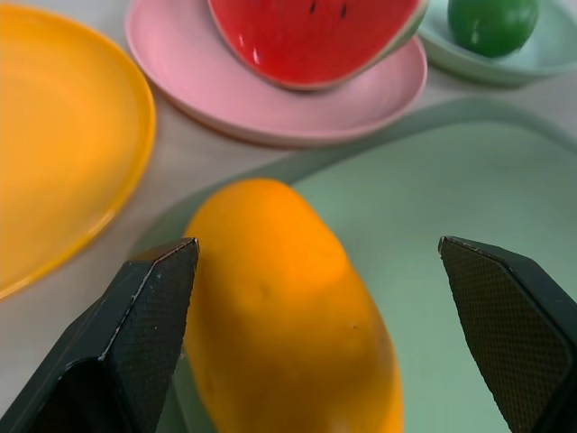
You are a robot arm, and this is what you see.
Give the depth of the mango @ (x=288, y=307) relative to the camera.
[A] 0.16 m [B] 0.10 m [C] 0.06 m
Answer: [B]
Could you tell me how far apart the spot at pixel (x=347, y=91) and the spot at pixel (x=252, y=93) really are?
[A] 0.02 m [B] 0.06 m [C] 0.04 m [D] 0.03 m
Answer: [B]
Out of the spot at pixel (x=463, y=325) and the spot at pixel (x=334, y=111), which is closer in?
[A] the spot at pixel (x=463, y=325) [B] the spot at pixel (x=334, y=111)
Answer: [A]
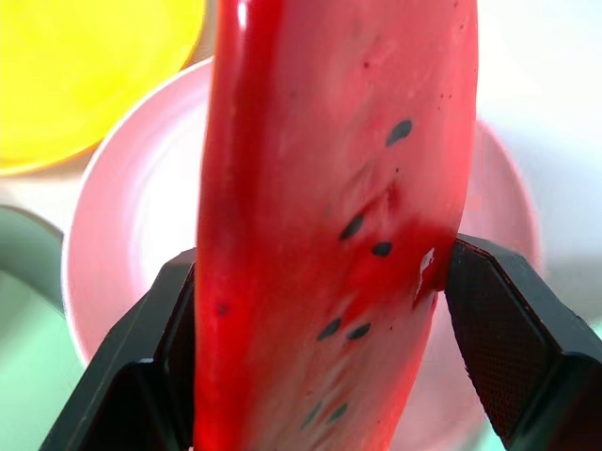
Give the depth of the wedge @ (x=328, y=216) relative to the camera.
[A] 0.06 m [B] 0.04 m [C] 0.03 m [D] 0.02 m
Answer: [A]
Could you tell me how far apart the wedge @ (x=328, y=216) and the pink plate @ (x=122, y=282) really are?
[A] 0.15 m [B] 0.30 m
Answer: [A]
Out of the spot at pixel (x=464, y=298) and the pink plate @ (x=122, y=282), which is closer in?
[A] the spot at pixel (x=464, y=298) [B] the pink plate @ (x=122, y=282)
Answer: [A]
